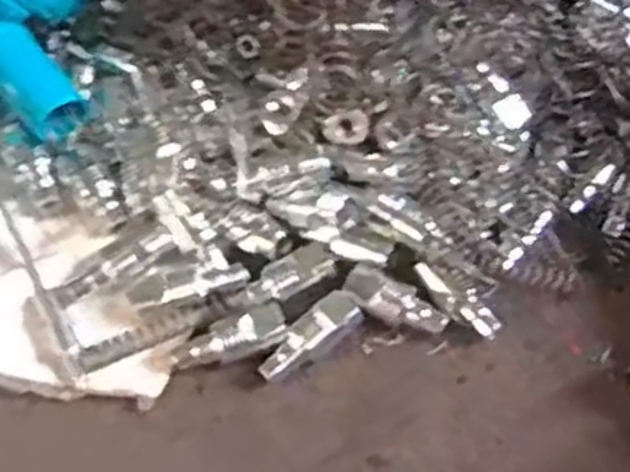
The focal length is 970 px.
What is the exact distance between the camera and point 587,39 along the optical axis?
0.48m

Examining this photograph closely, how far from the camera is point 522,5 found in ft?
1.60

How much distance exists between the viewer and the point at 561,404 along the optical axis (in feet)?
1.52

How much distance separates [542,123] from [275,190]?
14.4 cm

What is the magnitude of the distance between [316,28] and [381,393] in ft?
0.60

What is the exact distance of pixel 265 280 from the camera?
500 mm

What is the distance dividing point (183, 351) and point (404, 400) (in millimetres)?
108

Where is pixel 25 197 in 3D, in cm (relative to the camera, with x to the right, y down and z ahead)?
(-14.5, -2.1, 55.0)

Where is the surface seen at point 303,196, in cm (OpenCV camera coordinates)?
(-0.4, -2.1, 50.7)

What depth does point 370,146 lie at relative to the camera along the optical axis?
529 millimetres

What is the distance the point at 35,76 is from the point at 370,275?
0.20 m

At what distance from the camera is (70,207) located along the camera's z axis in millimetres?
540

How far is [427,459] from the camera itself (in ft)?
1.52

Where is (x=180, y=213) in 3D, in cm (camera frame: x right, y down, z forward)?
(-6.4, -1.2, 51.2)

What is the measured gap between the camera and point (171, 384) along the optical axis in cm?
49.6

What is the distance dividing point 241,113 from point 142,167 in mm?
57

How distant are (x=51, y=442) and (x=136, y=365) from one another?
0.161 ft

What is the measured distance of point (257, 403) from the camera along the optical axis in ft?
1.59
